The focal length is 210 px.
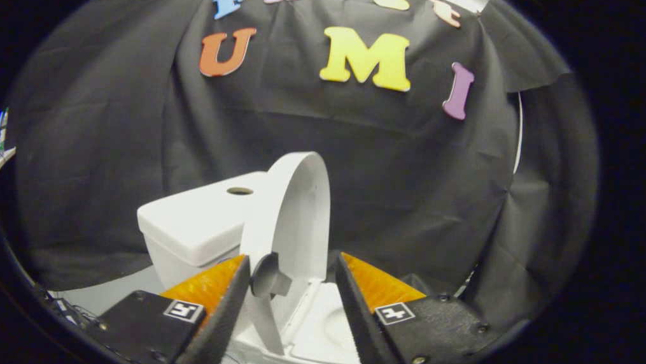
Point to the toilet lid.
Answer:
(293, 213)

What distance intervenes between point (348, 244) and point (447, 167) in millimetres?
698

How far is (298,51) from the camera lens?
0.798 m

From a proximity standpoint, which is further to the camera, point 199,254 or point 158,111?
point 158,111

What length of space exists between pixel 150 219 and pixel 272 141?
0.836 m

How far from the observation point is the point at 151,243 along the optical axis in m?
0.182

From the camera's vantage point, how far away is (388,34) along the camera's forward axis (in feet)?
2.227

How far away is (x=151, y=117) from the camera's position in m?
0.778

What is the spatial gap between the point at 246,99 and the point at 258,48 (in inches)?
13.35

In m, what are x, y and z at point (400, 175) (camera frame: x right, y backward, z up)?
(0.368, -0.929, 0.033)

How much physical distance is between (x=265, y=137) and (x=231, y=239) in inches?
32.53

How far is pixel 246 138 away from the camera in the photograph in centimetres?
97.1

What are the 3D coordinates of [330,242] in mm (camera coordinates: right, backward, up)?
(45, -1099, -385)

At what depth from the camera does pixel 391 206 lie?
98.1 centimetres

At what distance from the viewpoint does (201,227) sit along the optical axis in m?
0.198

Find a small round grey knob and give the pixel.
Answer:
(266, 275)

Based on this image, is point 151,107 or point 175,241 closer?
point 175,241

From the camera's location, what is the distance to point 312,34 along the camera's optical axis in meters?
0.747

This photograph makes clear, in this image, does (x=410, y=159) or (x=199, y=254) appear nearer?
(x=199, y=254)
